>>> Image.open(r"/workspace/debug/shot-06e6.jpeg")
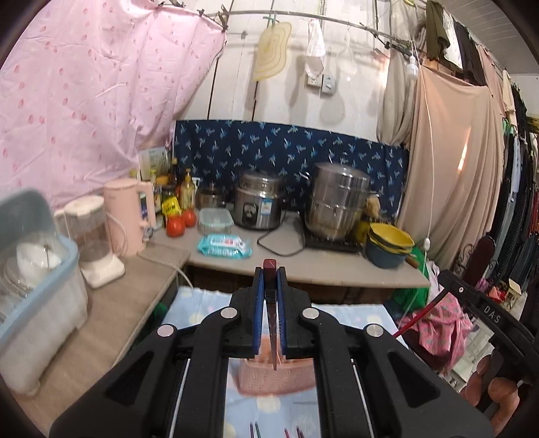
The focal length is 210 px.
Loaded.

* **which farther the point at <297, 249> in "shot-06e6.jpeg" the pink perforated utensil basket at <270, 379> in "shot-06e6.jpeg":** the point at <297, 249> in "shot-06e6.jpeg"
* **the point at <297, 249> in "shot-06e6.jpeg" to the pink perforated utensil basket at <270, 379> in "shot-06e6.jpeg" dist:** 0.639 meters
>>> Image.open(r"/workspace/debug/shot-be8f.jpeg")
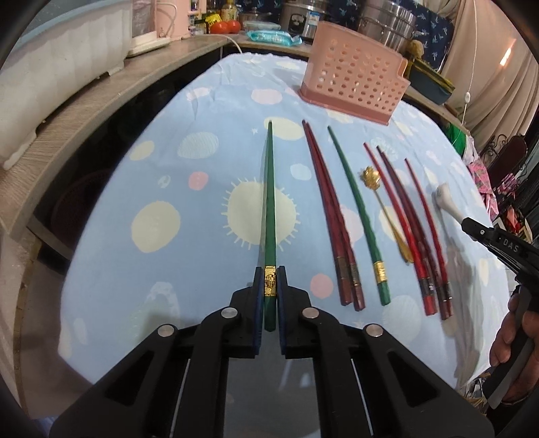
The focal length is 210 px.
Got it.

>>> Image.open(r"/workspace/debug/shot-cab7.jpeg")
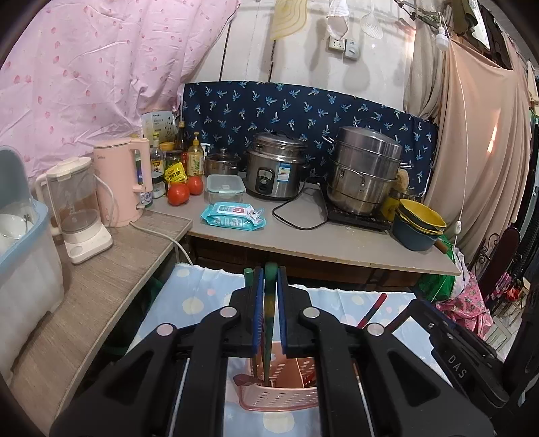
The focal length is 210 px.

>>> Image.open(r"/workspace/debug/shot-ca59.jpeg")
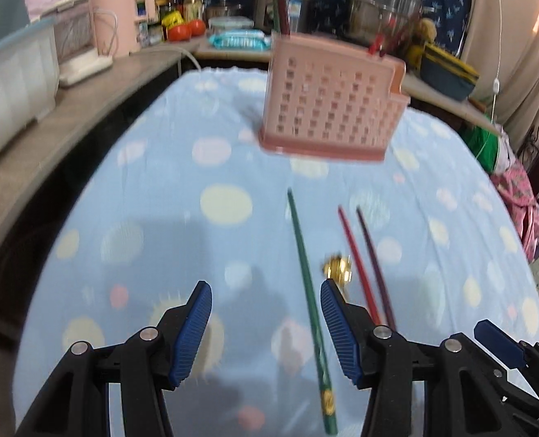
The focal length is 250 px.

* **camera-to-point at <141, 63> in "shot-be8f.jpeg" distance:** 0.281 meters
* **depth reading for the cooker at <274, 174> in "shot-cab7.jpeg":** 0.804 meters
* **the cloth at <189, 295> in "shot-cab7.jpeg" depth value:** 0.398 meters
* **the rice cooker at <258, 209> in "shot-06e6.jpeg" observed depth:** 0.942 meters
